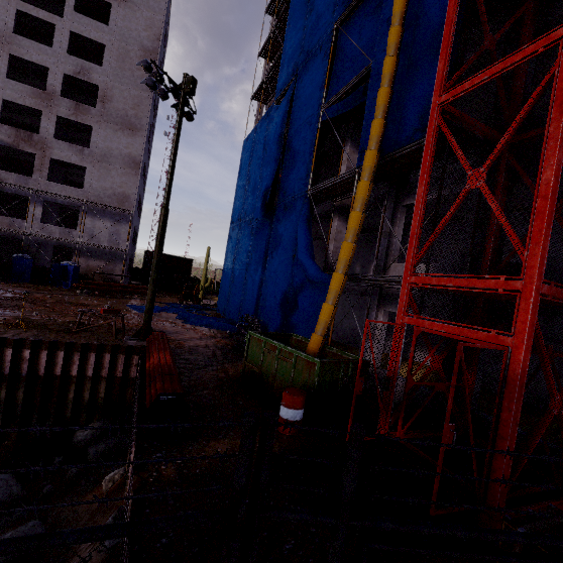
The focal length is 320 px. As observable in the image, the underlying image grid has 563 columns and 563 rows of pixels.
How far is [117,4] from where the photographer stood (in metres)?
33.2

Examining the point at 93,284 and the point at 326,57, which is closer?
the point at 326,57

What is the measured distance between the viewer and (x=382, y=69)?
10.4 meters

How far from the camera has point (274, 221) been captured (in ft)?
62.8

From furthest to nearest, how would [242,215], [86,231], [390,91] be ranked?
[86,231] > [242,215] > [390,91]

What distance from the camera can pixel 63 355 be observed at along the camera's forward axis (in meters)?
12.1

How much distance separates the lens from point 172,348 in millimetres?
13668

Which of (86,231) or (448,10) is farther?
(86,231)

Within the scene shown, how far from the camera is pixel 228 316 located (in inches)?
1013

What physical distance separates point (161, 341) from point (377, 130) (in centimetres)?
999

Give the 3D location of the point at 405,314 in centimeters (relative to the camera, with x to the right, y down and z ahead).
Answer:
(276, 74, 704)

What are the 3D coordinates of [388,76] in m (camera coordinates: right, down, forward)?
(3.38, -6.39, 10.16)

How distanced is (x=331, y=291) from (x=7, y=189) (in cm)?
3451

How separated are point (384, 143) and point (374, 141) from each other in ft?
2.15

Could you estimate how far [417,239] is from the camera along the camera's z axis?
7.07 m

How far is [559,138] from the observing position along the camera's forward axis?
474cm

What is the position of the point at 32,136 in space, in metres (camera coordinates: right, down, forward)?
(-22.76, -13.23, 31.10)

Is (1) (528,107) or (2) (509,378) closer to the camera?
(2) (509,378)

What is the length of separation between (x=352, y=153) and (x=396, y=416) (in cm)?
1305

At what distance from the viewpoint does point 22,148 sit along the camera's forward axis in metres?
30.9

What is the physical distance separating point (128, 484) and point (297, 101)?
63.5 feet

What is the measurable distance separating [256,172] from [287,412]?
67.8 ft

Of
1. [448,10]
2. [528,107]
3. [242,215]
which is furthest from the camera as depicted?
[242,215]
